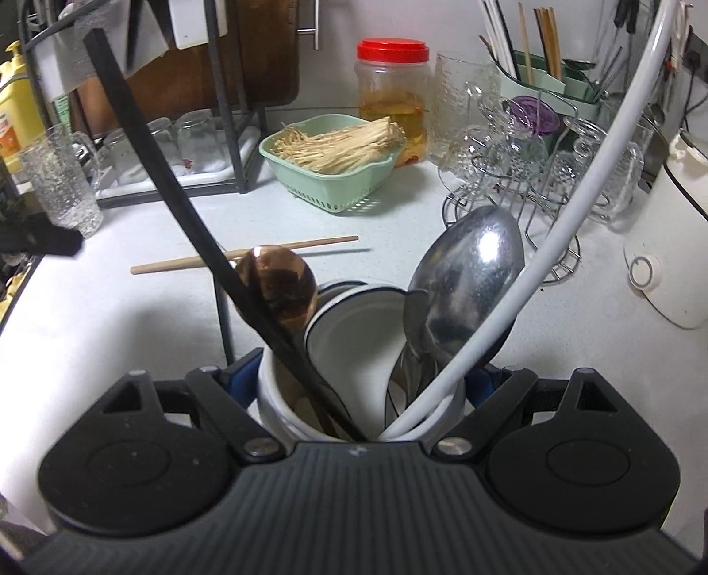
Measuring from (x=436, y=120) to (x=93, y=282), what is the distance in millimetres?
462

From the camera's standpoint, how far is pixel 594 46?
32.2 cm

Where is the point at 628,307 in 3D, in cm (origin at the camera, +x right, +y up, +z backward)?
(29.0, -3.8, -26.1)

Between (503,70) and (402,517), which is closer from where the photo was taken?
(402,517)

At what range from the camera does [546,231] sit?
331mm

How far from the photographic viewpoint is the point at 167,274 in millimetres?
289

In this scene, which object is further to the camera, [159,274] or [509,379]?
[159,274]

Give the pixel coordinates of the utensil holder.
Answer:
[283, 394]

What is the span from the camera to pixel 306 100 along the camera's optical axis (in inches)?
17.67

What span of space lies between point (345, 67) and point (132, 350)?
1.451 feet

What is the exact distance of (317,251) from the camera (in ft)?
1.018

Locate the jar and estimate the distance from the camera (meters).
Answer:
[392,84], 0.344 meters

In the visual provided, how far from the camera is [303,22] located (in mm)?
320

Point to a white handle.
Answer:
(575, 208)

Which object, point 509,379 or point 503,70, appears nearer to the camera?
point 509,379

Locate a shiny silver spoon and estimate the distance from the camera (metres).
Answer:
(469,274), 0.080 metres

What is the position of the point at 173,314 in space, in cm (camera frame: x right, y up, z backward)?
(-16.4, -3.8, -25.7)

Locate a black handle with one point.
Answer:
(146,164)

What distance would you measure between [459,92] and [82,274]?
1.640 feet

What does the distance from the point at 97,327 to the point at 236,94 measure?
1.044ft

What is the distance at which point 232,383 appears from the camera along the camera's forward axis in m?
0.090

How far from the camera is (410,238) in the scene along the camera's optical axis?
32.3cm

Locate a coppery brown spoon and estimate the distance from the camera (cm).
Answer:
[279, 288], 8.9 cm
